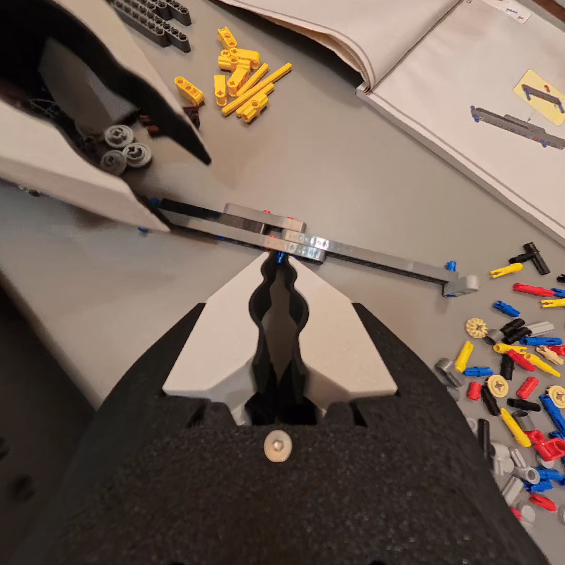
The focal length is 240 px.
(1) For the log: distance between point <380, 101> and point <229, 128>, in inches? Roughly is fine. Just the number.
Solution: 5
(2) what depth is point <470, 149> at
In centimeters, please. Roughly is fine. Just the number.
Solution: 18
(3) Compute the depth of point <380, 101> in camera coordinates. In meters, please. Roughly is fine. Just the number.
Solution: 0.19
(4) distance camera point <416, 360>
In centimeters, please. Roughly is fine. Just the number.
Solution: 7
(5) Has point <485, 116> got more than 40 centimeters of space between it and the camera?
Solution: no
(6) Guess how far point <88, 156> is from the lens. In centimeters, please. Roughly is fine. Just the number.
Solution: 16
